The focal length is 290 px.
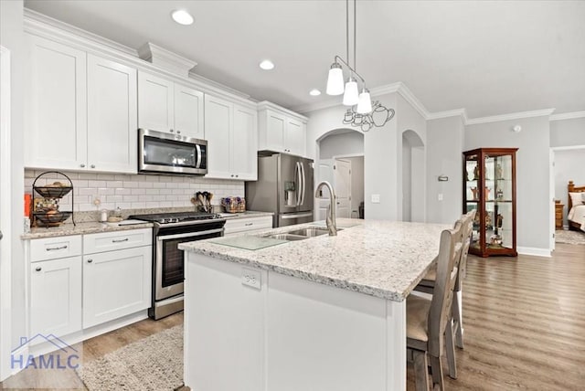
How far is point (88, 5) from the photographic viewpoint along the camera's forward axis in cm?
233

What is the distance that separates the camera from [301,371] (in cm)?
118

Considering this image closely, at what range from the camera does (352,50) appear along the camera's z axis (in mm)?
3066

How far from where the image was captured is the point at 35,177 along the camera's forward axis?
2.51m

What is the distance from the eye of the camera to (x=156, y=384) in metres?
1.80

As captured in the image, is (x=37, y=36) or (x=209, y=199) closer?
(x=37, y=36)

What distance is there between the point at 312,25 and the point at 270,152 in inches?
79.8

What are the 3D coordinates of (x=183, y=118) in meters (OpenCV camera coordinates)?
(-1.24, -0.88, 3.31)

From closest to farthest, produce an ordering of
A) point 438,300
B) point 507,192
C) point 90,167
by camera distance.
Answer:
point 438,300 < point 90,167 < point 507,192

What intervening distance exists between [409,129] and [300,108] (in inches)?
71.9

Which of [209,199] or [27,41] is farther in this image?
[209,199]

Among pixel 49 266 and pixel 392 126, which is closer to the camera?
pixel 49 266

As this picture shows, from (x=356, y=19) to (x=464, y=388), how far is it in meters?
2.82

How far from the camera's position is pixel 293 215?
173 inches

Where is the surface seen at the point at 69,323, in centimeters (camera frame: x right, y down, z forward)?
(-168, 97, 220)

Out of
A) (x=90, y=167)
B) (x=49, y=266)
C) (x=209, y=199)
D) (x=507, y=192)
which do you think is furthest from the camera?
(x=507, y=192)

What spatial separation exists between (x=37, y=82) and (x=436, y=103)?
5.18 m

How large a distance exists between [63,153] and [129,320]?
155 centimetres

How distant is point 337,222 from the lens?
2.93 meters

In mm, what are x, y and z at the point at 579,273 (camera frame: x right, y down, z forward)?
(4183, 1141, 4266)

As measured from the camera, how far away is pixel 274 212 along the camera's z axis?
4.17m

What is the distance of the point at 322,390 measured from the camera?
44.0 inches

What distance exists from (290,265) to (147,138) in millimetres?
2412
